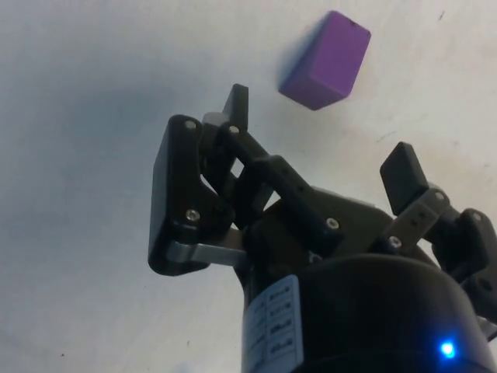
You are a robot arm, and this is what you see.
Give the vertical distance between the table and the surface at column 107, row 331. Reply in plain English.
The surface at column 107, row 331 is 0.0 cm above the table.

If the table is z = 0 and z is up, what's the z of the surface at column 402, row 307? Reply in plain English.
Relative to the table, the height of the surface at column 402, row 307 is 20.8 cm.

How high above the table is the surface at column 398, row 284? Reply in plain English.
Relative to the table, the height of the surface at column 398, row 284 is 20.2 cm.

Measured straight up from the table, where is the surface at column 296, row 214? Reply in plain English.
The surface at column 296, row 214 is 16.3 cm above the table.

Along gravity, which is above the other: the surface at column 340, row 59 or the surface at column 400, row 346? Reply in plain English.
Of the surface at column 340, row 59 and the surface at column 400, row 346, the surface at column 400, row 346 is higher.

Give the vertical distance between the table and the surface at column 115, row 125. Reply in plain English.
The surface at column 115, row 125 is 0.0 cm above the table.

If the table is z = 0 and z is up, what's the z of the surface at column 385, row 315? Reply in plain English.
The surface at column 385, row 315 is 21.1 cm above the table.

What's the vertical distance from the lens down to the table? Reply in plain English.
The lens's height over the table is 27.6 cm.

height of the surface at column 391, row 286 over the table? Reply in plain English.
Relative to the table, the height of the surface at column 391, row 286 is 20.3 cm.

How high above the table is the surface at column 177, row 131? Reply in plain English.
Relative to the table, the height of the surface at column 177, row 131 is 12.6 cm.

